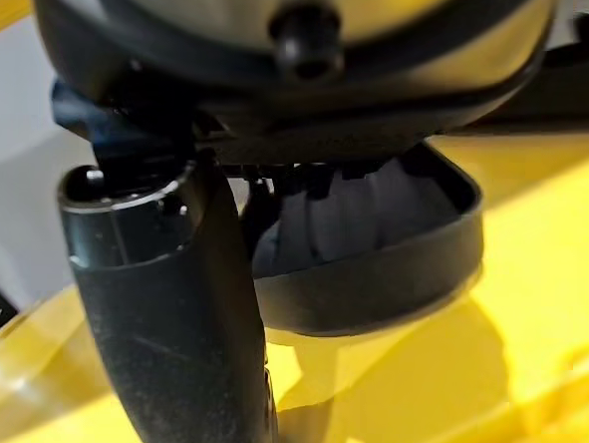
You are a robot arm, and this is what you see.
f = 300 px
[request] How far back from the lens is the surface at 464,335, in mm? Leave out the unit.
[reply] 111
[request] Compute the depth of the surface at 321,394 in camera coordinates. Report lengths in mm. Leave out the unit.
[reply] 110
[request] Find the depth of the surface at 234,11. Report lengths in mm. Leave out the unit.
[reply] 44
